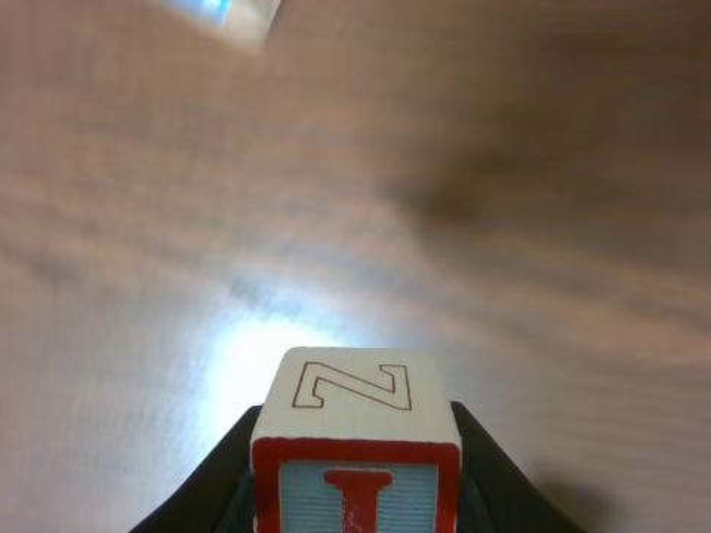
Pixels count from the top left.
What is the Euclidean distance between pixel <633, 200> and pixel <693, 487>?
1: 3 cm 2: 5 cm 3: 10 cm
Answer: 3
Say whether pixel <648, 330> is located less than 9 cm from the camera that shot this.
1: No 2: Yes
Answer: 1
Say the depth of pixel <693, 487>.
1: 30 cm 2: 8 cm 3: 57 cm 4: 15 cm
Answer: 4
